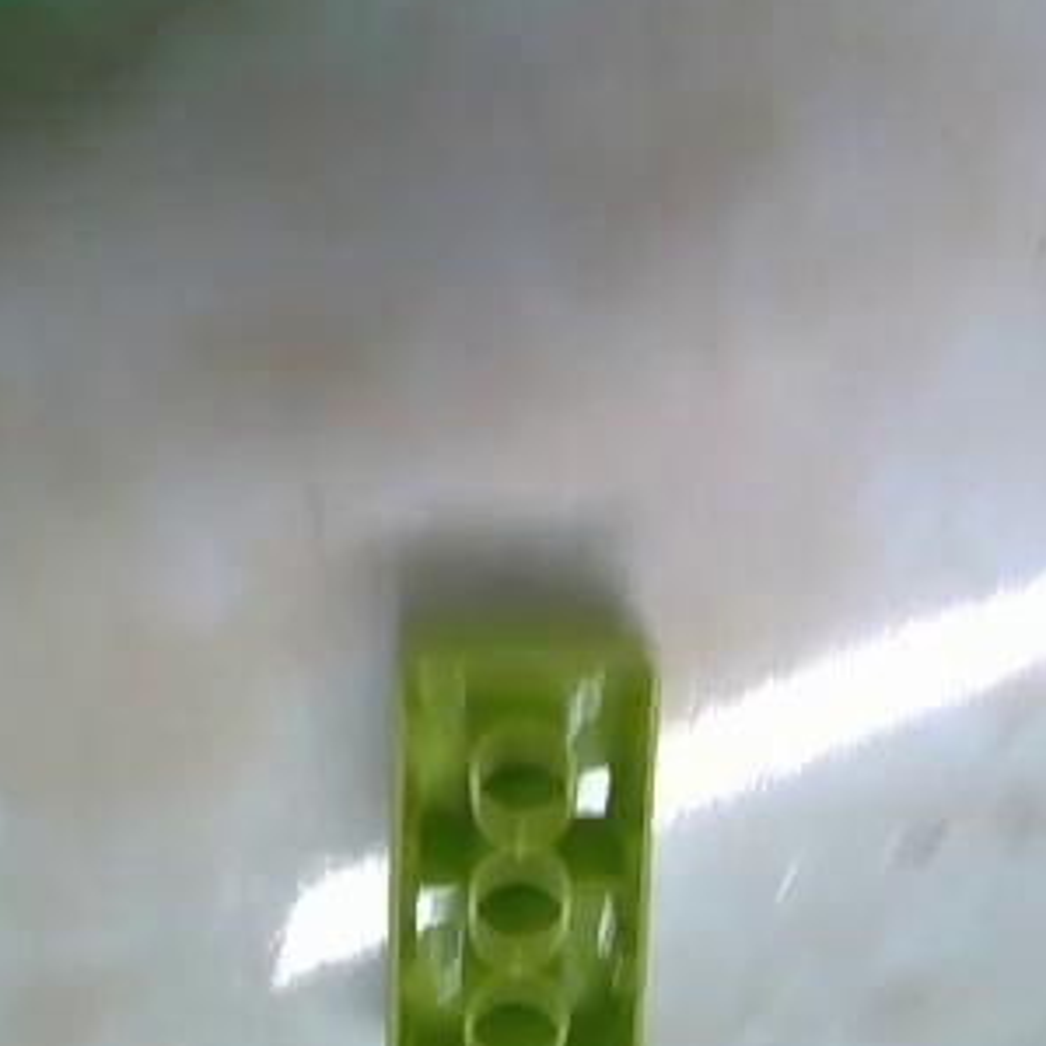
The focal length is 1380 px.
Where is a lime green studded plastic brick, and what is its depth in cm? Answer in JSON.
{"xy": [529, 715], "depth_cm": 16.8}
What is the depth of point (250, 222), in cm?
17.8
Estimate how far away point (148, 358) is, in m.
0.179
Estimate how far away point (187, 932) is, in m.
0.188
